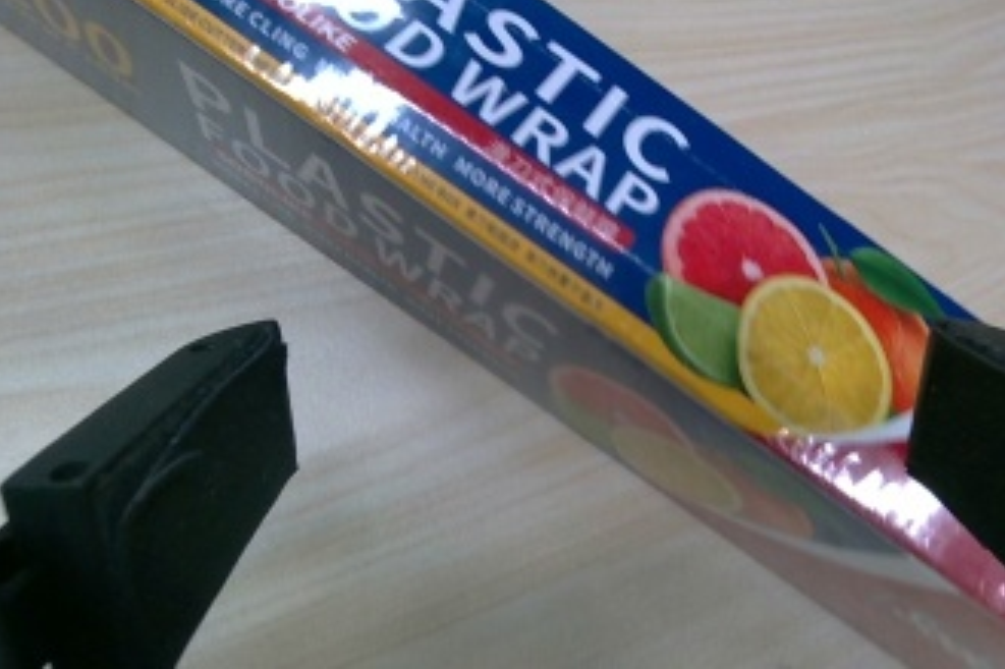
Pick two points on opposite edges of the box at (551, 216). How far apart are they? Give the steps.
Physical size ≈ 7.0 cm
Opposite edges: (458, 347), (649, 81)
Apparent size = √((649 - 458)² + (347 - 81)²) = 327 px
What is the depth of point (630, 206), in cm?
11.4
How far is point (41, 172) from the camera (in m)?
0.14
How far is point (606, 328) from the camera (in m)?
0.11
